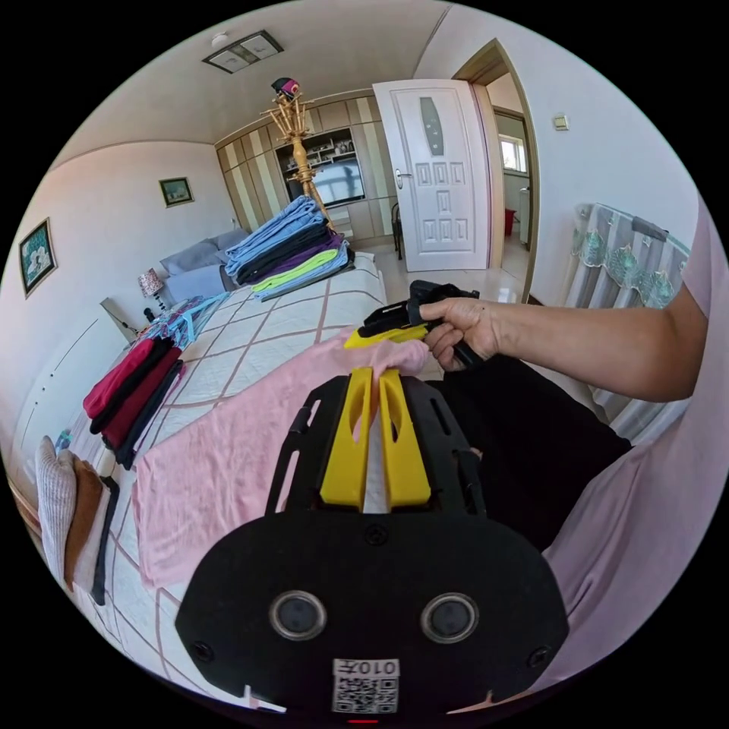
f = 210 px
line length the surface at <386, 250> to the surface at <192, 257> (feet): 9.6
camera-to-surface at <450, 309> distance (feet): 0.8
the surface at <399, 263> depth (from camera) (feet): 8.8
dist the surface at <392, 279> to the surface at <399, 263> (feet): 1.9
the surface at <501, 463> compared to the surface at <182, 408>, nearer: surface at <501, 463>
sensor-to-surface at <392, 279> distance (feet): 7.6
